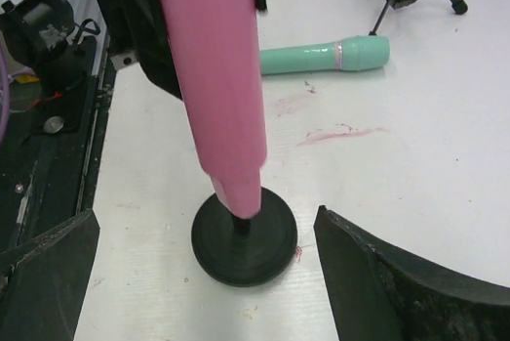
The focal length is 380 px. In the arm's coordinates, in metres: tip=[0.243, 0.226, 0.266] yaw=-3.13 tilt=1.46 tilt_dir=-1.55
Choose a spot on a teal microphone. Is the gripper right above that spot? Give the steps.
Teal microphone: at (358, 53)
Going straight down, the gripper lands at: (241, 340)
Error right in the picture ≈ 0.166 m
Error up in the picture ≈ 0.333 m
Picture right, in the arm's axes = (cos(yaw), sin(yaw)) = (cos(-3.13), sin(-3.13)) = (-1.000, -0.012)
Picture up, in the arm's axes = (-sin(yaw), cos(yaw)) = (0.012, -1.000)
Move = error right · picture right + error up · picture up = 0.166 · (-1.000, -0.012) + 0.333 · (0.012, -1.000) = (-0.162, -0.335) m
Goal = tip + move = (0.243, 0.226) + (-0.162, -0.335) = (0.081, -0.109) m
Length of the move = √((-0.162)² + (-0.335)²) = 0.372 m
Lined up (within 0.02 m)? 0.372 ≥ 0.02, so no
